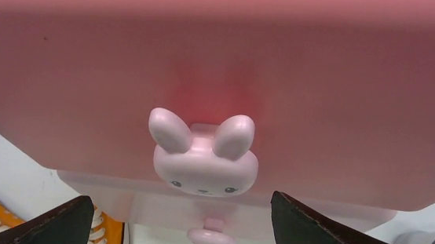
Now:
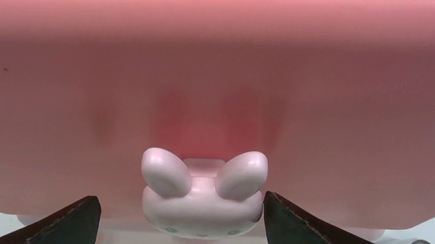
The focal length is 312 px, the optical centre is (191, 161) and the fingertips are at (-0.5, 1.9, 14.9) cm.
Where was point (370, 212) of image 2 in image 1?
[376, 192]
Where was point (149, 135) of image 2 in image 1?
[163, 101]
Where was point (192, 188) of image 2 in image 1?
[192, 146]
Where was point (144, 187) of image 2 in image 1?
[155, 145]
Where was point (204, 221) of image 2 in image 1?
[203, 176]
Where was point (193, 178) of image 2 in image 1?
[194, 138]
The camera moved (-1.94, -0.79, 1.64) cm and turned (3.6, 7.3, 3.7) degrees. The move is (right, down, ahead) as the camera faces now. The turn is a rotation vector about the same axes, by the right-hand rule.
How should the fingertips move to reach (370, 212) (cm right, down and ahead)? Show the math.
Match in image 1: (376, 192)
Lens distortion: small
With the camera's turn undone = (376, 192) rotated by (-3.6, -7.3, -3.7) degrees = (329, 199)
Shift in x = 329 − 370 = -41 px
Pixels from centre = 329 − 191 = 138 px
Depth = (focal length × move right − pixels from centre × move ahead) / shift = (312 × (-1.94) − 138 × 1.64) / (-41) = (-605.28 − 226.32) / (-41) = -831.6 / (-41) = 20.3 cm
Right of the camera ≈ 11.8 cm
Down from the camera ≈ 3.3 cm
Offset = (right, down, depth) − fingertips = (11.8, 3.3, 20.3) − (-0.5, 1.9, 14.9) = (12.3, 1.4, 5.4) cm
Is that point where the fingertips would close? no
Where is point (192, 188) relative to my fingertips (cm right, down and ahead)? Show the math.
Match in image 1: (192, 146)
Lens distortion: small
With the camera's turn undone = (192, 146) rotated by (-3.6, -7.3, -3.7) degrees = (152, 167)
Shift in x = 152 − 192 = -40 px
Pixels from centre = 152 − 191 = -39 px
Depth = (focal length × move right − pixels from centre × move ahead) / shift = (312 × (-1.94) − (-39) × 1.64) / (-40) = (-605.28 − (-63.96)) / (-40) = -541.32 / (-40) = 13.5 cm
Right of the camera = (x − centre x) × depth / focal length = (192 − 191) × 13.5 / 312 = 0.0 cm
Down from the camera = (y − centre y) × depth / focal length = (188 − 161) × 13.5 / 312 = 1.2 cm
Offset = (right, down, depth) − fingertips = (0.0, 1.2, 13.5) − (-0.5, 1.9, 14.9) = (0.5, -0.7, -1.4) cm
Is that point where the fingertips would close? maybe
